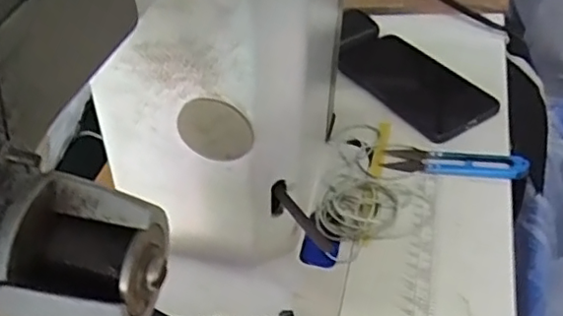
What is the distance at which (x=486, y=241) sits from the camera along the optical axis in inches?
18.33

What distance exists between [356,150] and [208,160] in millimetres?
207

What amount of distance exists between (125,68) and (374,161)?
26.5 cm

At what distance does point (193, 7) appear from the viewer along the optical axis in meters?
0.31

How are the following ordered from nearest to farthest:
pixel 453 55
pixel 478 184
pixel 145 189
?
pixel 145 189 → pixel 478 184 → pixel 453 55

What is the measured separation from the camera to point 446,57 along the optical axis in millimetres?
634

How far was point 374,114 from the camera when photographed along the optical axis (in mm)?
595

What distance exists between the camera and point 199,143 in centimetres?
37.0

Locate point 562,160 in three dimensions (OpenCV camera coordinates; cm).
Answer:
(38.1, 0.4, 84.0)

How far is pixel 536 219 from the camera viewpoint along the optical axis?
716 millimetres

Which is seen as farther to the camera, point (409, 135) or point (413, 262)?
point (409, 135)

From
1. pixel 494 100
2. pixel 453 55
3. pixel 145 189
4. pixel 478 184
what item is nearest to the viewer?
pixel 145 189

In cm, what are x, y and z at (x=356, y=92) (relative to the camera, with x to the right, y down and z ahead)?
(7.6, -6.8, 62.3)

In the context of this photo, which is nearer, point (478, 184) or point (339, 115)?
point (478, 184)

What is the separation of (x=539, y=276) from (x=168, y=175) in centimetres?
43.3

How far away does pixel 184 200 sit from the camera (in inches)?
16.44

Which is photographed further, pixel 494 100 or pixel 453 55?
pixel 453 55

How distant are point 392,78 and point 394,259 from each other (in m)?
0.23

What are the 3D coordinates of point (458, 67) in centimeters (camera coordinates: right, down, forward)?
(17.9, -9.2, 62.0)

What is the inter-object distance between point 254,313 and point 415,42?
1.229 ft

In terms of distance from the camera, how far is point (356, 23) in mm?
700

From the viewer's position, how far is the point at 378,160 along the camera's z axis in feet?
1.78
